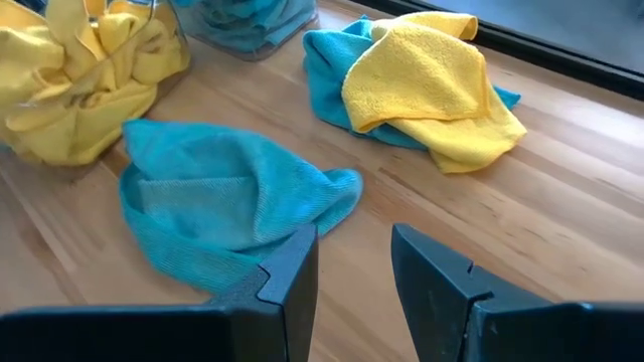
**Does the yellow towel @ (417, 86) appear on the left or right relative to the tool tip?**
right

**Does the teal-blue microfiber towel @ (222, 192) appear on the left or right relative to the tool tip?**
left

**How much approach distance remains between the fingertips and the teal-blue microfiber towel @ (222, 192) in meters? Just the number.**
0.188

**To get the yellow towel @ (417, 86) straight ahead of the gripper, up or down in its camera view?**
up

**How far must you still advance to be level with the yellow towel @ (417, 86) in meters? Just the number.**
0.232

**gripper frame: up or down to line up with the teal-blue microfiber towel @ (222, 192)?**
down

